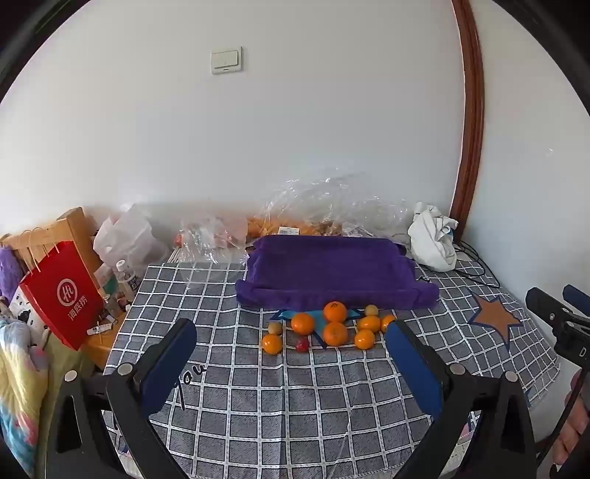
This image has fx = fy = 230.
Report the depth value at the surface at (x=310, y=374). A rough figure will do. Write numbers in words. Thirty centimetres
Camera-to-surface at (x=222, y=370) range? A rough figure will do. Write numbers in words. Thirty centimetres
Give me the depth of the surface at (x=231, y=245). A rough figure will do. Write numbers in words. Fifty-three centimetres
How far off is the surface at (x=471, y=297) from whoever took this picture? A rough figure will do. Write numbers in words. Forty-one centimetres
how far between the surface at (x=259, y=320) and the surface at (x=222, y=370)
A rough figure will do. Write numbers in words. Twelve centimetres
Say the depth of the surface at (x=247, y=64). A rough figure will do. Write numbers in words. Forty-four centimetres
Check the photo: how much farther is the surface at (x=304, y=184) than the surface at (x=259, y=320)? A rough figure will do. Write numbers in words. Twenty-two centimetres
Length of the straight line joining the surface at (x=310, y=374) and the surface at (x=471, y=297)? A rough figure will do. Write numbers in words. Forty-three centimetres
